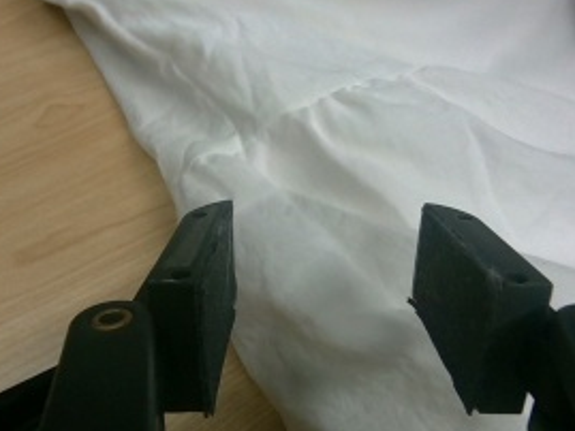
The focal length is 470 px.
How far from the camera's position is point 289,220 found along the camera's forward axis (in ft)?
0.620

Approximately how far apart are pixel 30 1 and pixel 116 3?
5.2 cm

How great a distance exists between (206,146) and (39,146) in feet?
0.220

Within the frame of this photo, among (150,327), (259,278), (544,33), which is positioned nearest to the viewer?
(150,327)

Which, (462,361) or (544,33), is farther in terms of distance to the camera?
(544,33)

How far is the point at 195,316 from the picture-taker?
0.075 metres

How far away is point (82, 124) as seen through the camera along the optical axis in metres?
0.196

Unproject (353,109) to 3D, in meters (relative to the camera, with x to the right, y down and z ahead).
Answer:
(0.030, -0.048, 0.212)

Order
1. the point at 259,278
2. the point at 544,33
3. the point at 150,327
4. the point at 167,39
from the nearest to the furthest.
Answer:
the point at 150,327 → the point at 259,278 → the point at 167,39 → the point at 544,33

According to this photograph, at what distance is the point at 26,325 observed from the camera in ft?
0.489

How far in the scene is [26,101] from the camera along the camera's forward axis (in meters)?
0.200

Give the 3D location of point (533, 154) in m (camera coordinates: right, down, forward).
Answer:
(0.110, -0.027, 0.208)

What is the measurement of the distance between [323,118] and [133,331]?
15.5 centimetres

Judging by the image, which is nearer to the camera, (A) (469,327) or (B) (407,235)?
(A) (469,327)

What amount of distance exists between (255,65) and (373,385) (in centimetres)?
14.4

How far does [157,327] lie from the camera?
0.076 metres

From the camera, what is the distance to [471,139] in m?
0.214

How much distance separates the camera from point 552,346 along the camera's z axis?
0.069 meters

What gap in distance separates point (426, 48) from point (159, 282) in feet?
0.731

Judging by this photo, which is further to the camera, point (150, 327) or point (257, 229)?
point (257, 229)

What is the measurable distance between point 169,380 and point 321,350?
0.304 feet

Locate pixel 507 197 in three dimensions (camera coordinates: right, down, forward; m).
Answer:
(0.093, -0.008, 0.196)

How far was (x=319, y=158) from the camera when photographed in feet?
0.652
